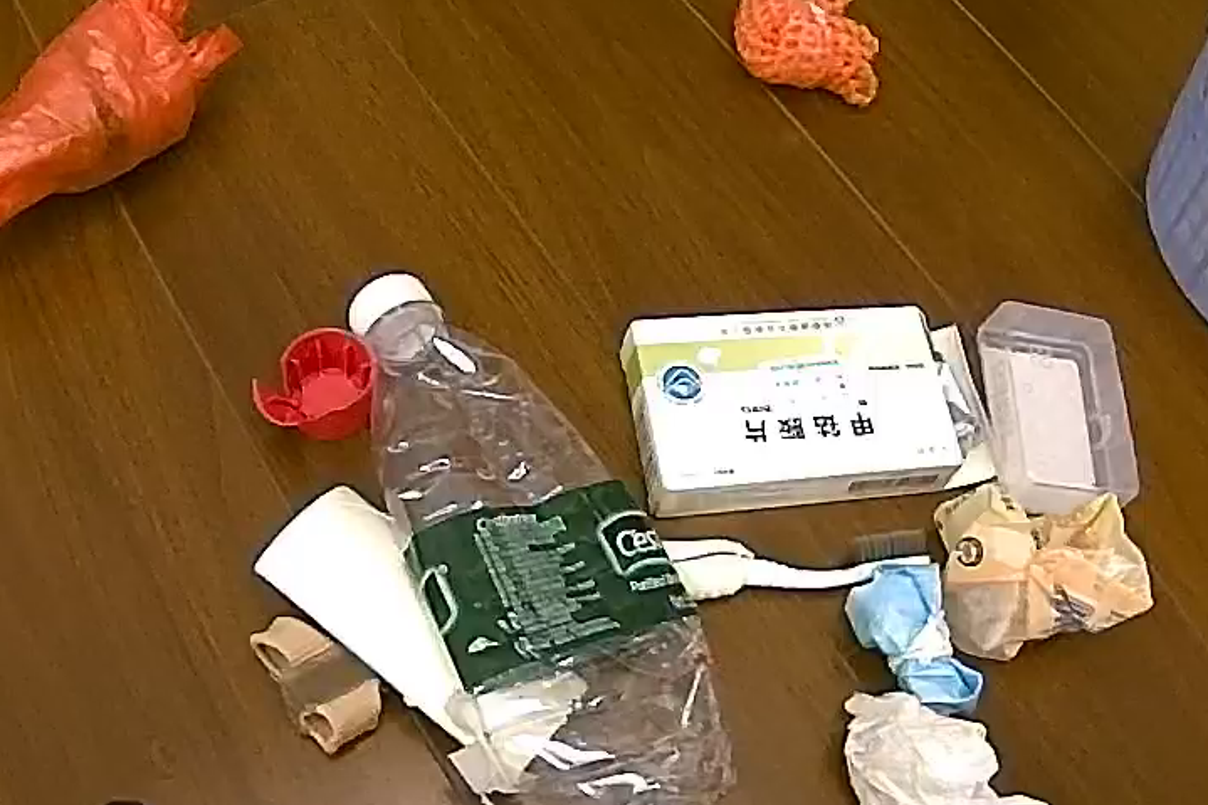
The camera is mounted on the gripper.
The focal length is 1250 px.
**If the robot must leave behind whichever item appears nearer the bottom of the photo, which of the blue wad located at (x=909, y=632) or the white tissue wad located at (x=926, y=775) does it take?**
the blue wad

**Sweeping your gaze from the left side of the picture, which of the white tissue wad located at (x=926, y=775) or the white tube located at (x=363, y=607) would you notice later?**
the white tissue wad

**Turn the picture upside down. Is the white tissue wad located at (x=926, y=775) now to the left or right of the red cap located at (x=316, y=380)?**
left

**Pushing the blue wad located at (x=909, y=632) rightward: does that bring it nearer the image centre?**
no

